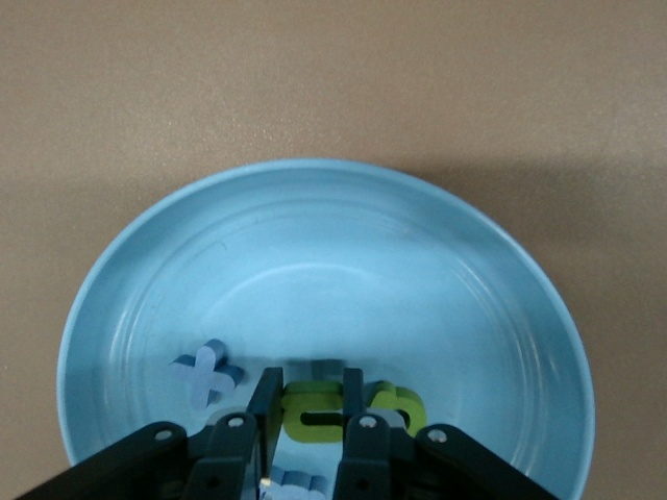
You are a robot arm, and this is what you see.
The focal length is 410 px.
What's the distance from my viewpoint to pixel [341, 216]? 152 mm
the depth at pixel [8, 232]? 174 mm
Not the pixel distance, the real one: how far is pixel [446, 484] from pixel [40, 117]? 197 mm
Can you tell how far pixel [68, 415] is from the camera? 158 mm
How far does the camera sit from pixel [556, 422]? 149 mm
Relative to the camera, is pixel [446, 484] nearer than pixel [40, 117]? Yes
